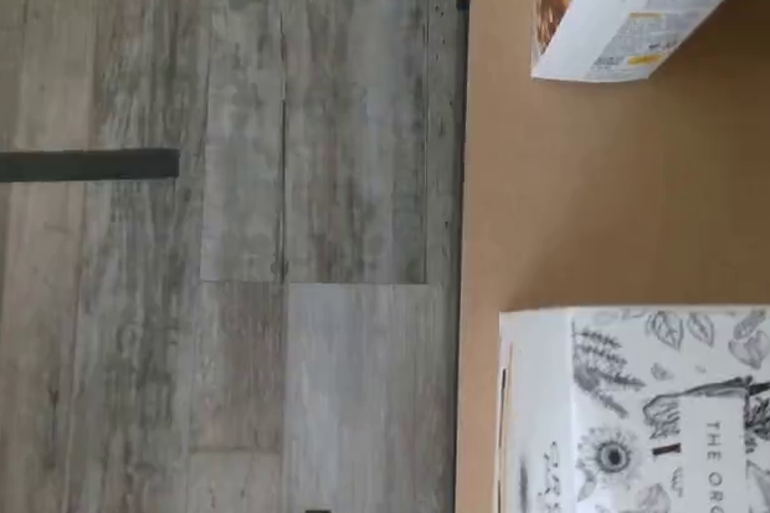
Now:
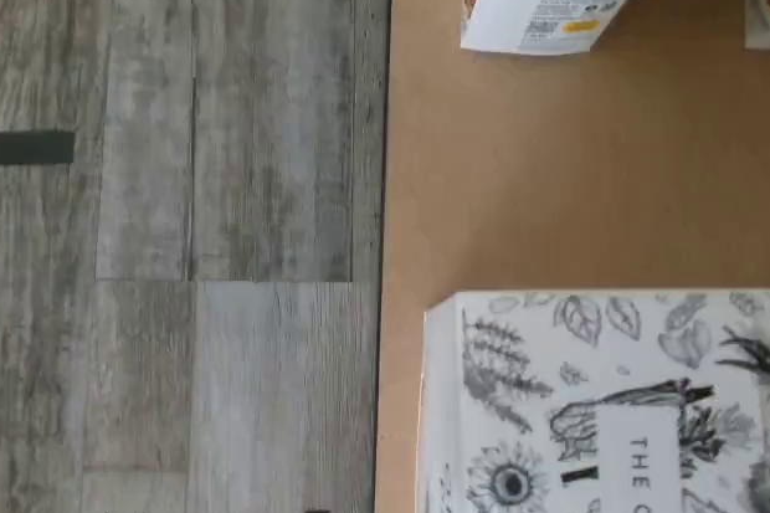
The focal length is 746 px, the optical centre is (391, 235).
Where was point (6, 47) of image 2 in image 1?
[116, 74]
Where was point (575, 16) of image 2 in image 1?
[639, 52]
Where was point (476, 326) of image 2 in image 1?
[583, 333]
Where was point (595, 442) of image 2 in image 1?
[678, 425]
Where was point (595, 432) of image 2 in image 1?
[678, 417]
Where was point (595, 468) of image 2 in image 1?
[678, 445]
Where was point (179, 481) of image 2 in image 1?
[274, 461]
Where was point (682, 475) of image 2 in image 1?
[746, 450]
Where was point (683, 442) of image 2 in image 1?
[747, 425]
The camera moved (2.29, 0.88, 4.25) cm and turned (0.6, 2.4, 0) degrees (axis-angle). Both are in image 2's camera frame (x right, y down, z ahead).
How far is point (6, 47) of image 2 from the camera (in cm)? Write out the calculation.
Match in image 1: (116, 74)
Lens distortion: small
Corrected for the turn = (116, 74) rotated by (-0.6, -2.4, 0) degrees = (81, 80)
Disparity in x = 81 − 6 = 75 px
Pixels from centre = 81 − 391 = -310 px
Depth = (focal length × move right − pixels from centre × move ahead) / disparity = (746 × 2.29 − (-310) × 4.25) / 75 = (1708.34 − (-1317.5)) / 75 = 3025.84 / 75 = 40.3 cm
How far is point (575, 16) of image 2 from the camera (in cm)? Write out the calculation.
Match in image 1: (639, 52)
Lens distortion: small
Corrected for the turn = (639, 52) rotated by (-0.6, -2.4, 0) degrees = (604, 63)
Disparity in y = 63 − 16 = 47 px
Pixels from centre = 63 − 235 = -172 px
Depth = (focal length × move down − pixels from centre × move ahead) / disparity = (746 × 0.88 − (-172) × 4.25) / 47 = (656.48 − (-731)) / 47 = 1387.48 / 47 = 29.5 cm
